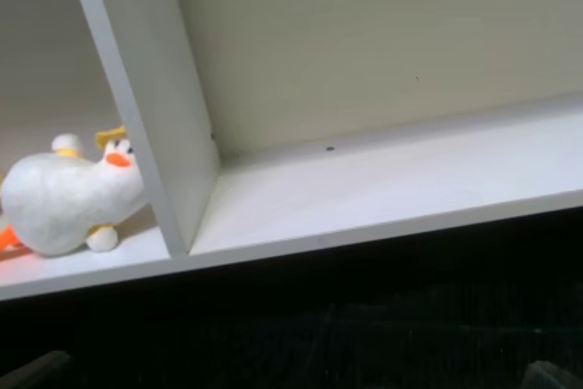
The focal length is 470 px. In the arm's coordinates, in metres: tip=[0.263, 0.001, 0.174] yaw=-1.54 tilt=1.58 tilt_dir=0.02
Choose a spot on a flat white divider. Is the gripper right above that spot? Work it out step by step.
Flat white divider: pixel (139, 91)
Going straight down, the gripper lands: below the image
Error right in the image ≈ -0.096 m
Error up in the image ≈ 0.212 m
Image right, in the arm's axes = (cos(yaw), sin(yaw)) = (cos(-1.54), sin(-1.54)) = (0.031, -1.000)
Image up, in the arm's axes = (-sin(yaw), cos(yaw)) = (1.000, 0.031)
Move = error right * image right + error up * image up = -0.096 * (0.031, -1.000) + 0.212 * (1.000, 0.031) = (0.209, 0.103) m
New position = tip + move = (0.263, 0.001) + (0.209, 0.103) = (0.472, 0.104) m
Length of the move = sqrt(0.209^2 + 0.103^2) = 0.233 m
Lined up (within 0.02 m)? 0.233 >= 0.02, so no
